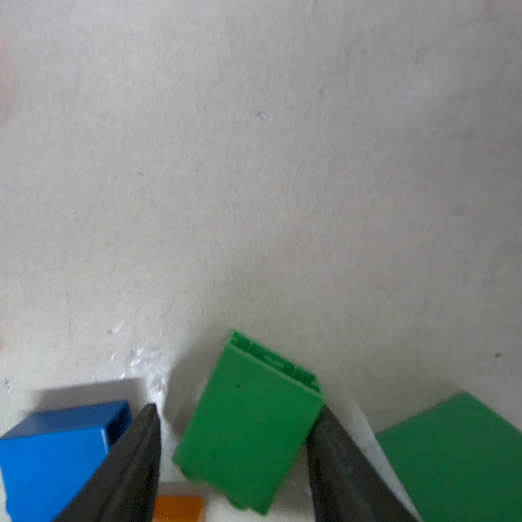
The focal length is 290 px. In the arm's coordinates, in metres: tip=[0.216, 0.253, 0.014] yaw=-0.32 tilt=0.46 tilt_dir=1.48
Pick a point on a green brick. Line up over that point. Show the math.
Green brick: pixel (250, 442)
Where the gripper would land: (235, 426)
Offset right in the image ~ 0.005 m
Offset up in the image ~ 0.001 m
Image right, in the arm's axes = (cos(yaw), sin(yaw)) = (cos(-0.32), sin(-0.32)) = (0.949, -0.315)
Image up, in the arm's axes = (-sin(yaw), cos(yaw)) = (0.315, 0.949)
Move = offset right * image right + offset up * image up = 0.005 * (0.949, -0.315) + 0.001 * (0.315, 0.949) = (0.005, -0.001) m
Target = tip + move = (0.216, 0.253) + (0.005, -0.001) = (0.221, 0.252) m
Distance to move = sqrt(0.005**2 + (-0.001)**2) = 0.005 m
Lined up already (within 0.02 m)? 0.005 < 0.02, so yes
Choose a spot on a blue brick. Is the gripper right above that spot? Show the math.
Blue brick: pixel (55, 452)
Where the gripper would land: (235, 426)
Offset right in the image ~ -0.057 m
Offset up in the image ~ -0.007 m
Image right, in the arm's axes = (cos(yaw), sin(yaw)) = (cos(-0.32), sin(-0.32)) = (0.949, -0.315)
Image up, in the arm's axes = (-sin(yaw), cos(yaw)) = (0.315, 0.949)
Move = offset right * image right + offset up * image up = -0.057 * (0.949, -0.315) + (-0.007) * (0.315, 0.949) = (-0.056, 0.011) m
Target = tip + move = (0.216, 0.253) + (-0.056, 0.011) = (0.160, 0.264) m
Distance to move = sqrt((-0.056)**2 + 0.011**2) = 0.057 m
Lined up (within 0.02 m)? 0.057 >= 0.02, so no
